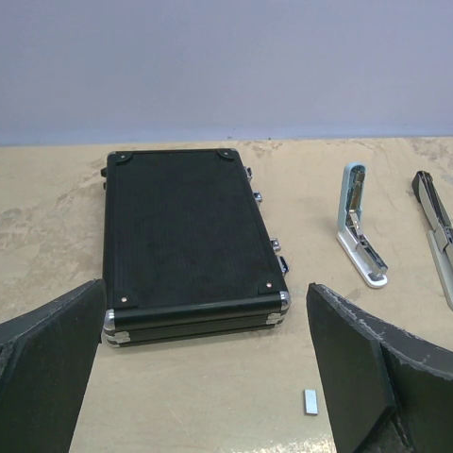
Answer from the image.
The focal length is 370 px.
the black case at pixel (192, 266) L-R distance from jaws ... left: 2.9 cm
left or right from the jaws to the stapler at pixel (354, 241) ... right
